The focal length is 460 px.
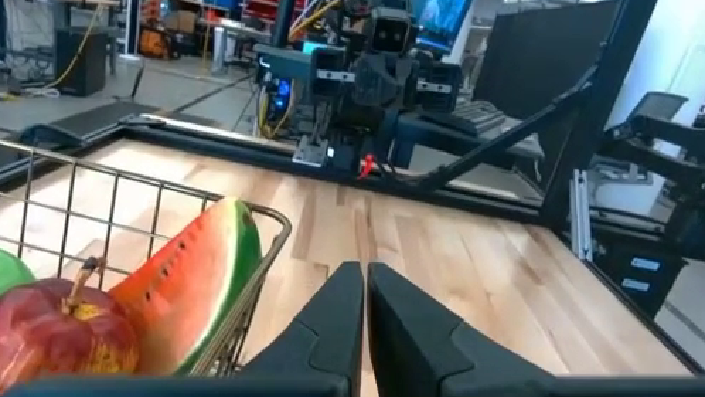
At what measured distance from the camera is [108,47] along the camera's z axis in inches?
125.79

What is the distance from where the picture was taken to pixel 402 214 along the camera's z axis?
50.2 cm

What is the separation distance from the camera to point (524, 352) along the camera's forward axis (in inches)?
13.50

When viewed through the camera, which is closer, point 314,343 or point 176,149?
point 314,343

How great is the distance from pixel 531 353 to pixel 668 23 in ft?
7.991

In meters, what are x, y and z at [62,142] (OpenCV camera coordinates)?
(-0.312, -0.061, 0.473)

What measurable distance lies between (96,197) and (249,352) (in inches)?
8.71

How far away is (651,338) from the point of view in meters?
0.401

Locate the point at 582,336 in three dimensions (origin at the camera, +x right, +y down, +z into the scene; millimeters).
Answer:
(185, 111, 379)

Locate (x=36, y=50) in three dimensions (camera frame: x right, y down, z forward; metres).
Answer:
(-2.157, -1.010, 2.972)

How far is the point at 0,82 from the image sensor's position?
270.2cm

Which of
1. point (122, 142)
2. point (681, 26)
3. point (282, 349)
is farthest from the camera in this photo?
point (681, 26)

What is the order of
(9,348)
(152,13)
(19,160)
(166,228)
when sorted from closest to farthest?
(9,348) → (166,228) → (19,160) → (152,13)

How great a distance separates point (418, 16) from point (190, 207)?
33.6 cm

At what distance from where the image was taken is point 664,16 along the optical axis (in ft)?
7.149

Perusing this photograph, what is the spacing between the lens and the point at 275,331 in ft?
0.989

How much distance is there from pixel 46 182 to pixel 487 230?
0.447 meters

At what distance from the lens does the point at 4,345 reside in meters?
0.161

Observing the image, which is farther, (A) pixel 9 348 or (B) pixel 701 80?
(B) pixel 701 80

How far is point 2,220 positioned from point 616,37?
70.9 cm

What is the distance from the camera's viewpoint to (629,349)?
0.378m

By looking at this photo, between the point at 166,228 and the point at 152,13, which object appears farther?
the point at 152,13

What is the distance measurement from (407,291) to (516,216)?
53.0 cm
